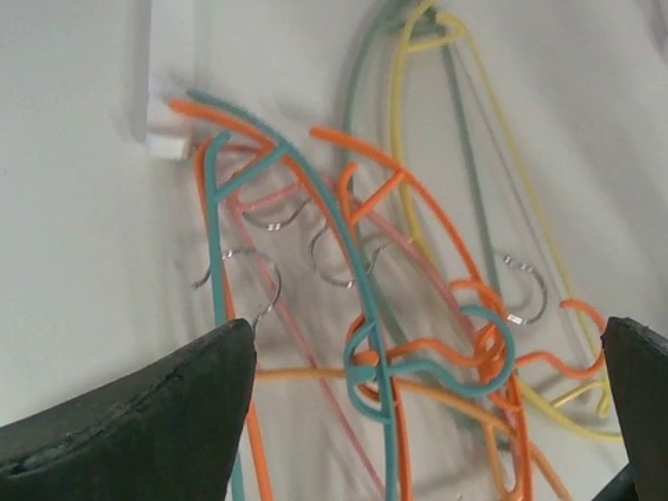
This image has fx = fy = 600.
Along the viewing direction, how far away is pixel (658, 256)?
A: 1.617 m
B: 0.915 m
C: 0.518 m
C
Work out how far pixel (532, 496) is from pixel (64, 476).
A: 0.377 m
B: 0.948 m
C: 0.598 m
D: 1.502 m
A
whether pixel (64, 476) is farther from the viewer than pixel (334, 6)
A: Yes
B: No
B
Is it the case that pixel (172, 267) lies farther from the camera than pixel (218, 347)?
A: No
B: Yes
B
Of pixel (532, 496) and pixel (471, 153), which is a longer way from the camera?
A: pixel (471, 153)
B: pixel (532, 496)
A
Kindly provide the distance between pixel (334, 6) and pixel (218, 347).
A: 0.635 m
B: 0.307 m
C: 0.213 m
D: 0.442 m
D
